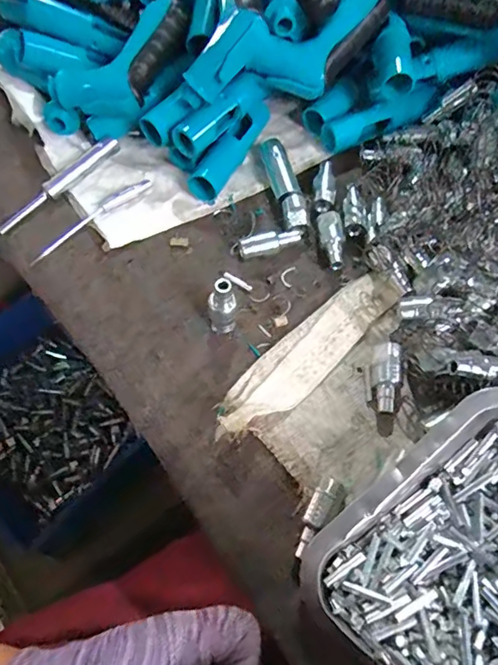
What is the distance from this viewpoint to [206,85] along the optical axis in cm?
41.2

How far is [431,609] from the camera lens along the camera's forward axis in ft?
0.910

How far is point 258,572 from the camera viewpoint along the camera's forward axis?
308mm

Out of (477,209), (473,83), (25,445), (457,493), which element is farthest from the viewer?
(25,445)

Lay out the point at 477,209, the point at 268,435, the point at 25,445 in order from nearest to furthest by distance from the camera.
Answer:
the point at 268,435
the point at 477,209
the point at 25,445

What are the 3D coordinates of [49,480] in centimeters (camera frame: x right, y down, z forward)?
(-36.6, 27.1, 89.3)

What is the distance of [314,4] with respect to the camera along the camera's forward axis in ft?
1.343

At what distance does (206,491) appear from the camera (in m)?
0.332

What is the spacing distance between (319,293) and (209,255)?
0.101 m

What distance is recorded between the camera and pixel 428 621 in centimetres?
27.4

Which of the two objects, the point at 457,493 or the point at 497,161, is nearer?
the point at 457,493

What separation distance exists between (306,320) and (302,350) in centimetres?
2.7

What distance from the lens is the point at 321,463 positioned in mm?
332

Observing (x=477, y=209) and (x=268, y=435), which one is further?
(x=477, y=209)

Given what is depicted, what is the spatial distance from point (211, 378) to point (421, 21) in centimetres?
38.1

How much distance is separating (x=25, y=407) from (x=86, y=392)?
12.0 cm

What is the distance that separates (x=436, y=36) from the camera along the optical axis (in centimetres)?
46.0

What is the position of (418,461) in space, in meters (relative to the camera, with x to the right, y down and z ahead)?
(0.100, 0.076, 0.289)

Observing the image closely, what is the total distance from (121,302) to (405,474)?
254 millimetres

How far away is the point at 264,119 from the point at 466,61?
19.4 cm

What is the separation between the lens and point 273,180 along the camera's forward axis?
446mm

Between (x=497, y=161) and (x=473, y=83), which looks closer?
(x=497, y=161)

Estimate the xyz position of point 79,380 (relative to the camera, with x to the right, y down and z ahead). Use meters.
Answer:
(-0.344, 0.097, 0.989)
